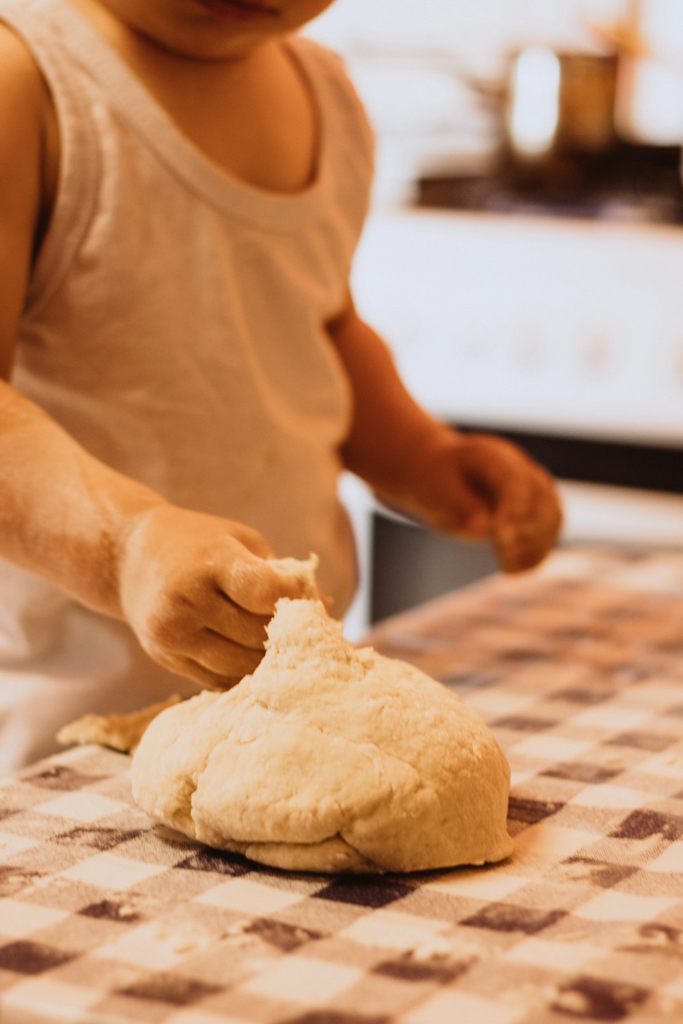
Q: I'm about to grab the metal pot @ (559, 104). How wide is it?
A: Something like 16.4 centimeters.
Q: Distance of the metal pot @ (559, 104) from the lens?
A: The camera is 267.5 centimeters from the metal pot @ (559, 104).
